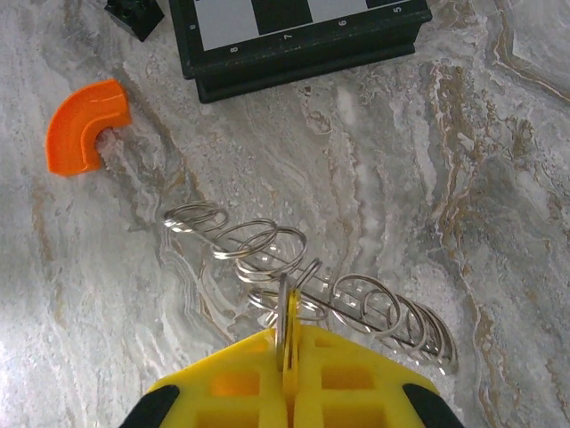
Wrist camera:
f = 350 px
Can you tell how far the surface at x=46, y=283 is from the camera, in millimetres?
274 millimetres
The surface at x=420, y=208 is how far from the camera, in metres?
0.263 metres
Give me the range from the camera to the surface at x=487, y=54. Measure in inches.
10.9 inches
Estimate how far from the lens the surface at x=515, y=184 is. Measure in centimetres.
26.1 centimetres
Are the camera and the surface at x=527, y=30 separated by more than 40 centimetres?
no
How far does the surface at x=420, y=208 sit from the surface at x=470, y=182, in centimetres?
4.3 centimetres
